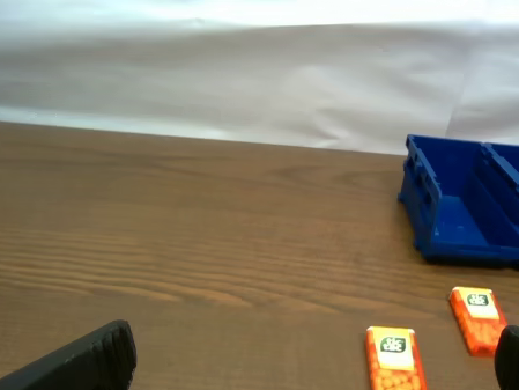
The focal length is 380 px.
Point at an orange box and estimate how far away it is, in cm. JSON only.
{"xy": [393, 358], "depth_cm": 27.3}
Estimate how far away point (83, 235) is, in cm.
38.7
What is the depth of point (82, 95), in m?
0.594
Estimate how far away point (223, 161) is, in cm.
55.9
